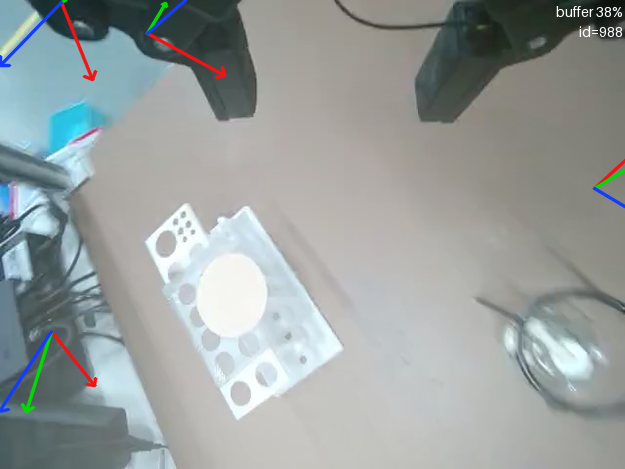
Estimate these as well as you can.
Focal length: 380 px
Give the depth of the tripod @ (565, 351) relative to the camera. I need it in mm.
Around 269 millimeters
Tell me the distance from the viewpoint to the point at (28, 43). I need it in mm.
Around 2098 millimeters
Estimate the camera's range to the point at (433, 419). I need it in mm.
Around 384 millimeters
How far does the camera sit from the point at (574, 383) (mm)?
Around 348 millimeters
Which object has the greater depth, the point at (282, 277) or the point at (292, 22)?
The point at (292, 22)
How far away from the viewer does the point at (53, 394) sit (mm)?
Around 512 millimeters
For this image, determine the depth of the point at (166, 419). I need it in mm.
Around 493 millimeters
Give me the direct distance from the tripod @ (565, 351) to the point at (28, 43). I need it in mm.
Around 2779 millimeters
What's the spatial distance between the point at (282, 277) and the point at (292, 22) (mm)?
Around 359 millimeters
